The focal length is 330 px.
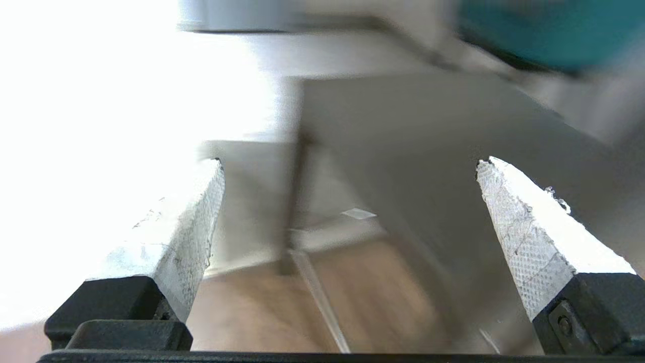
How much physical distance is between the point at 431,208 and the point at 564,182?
0.659 feet

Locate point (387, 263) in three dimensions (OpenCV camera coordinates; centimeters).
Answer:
(19.6, 23.9, 98.7)

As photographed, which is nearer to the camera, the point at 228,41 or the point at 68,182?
the point at 68,182

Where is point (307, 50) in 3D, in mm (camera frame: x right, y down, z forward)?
(-101, -886, 2146)

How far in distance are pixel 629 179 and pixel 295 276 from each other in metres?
0.732

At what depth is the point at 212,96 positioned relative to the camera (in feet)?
5.100

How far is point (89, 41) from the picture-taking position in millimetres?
1792

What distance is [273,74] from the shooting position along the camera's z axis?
182.4 centimetres

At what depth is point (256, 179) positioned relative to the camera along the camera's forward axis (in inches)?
46.15

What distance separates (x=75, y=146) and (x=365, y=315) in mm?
1165

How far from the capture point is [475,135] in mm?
451

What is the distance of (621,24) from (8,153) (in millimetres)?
1797

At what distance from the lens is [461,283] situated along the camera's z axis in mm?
280

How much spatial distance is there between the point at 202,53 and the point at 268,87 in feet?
1.703

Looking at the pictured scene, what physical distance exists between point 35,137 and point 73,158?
202mm

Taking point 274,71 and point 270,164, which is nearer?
point 270,164

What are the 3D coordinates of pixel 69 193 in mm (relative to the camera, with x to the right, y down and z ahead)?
(-793, 30, 1008)

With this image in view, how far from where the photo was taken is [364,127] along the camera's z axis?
428mm

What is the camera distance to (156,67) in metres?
1.669

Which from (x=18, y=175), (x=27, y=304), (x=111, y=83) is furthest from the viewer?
(x=111, y=83)

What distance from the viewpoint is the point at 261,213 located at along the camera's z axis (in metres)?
1.061

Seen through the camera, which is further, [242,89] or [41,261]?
[242,89]

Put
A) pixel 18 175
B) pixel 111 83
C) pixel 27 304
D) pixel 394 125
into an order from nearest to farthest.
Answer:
pixel 394 125
pixel 27 304
pixel 18 175
pixel 111 83
